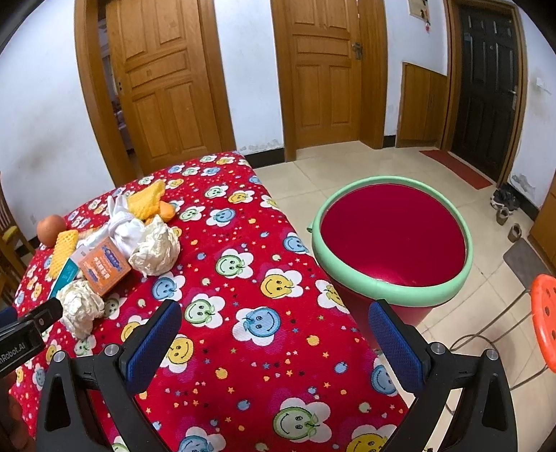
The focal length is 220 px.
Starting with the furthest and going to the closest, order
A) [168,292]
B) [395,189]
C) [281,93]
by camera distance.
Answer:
[281,93] → [395,189] → [168,292]

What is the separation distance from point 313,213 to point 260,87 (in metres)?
0.923

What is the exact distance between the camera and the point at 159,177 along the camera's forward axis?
0.419 m

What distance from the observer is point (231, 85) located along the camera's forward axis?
1.222 m

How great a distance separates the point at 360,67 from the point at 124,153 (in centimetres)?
213.6

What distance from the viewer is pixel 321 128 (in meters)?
1.847

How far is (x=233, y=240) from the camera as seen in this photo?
24.3cm

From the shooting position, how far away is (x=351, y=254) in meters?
0.435

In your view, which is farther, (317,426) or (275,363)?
(275,363)

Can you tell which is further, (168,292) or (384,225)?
(384,225)

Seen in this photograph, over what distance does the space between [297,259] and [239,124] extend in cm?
143.4

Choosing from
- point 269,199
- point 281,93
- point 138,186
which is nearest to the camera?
point 269,199

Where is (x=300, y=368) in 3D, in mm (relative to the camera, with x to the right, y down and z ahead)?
(16, 101, 133)

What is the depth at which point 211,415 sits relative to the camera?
10.7cm

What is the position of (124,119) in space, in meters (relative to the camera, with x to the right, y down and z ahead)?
(-1.278, -0.909, 1.379)

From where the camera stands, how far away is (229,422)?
103 millimetres

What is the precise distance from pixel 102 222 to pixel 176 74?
59.19 inches

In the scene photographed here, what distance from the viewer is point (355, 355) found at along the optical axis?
0.136 meters

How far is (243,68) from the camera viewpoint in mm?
1169

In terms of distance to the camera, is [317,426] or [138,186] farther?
[138,186]

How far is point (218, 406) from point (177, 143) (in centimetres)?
184.8

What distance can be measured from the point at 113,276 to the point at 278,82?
5.042ft

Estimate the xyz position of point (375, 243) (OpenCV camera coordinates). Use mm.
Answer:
(200, 35, 425)
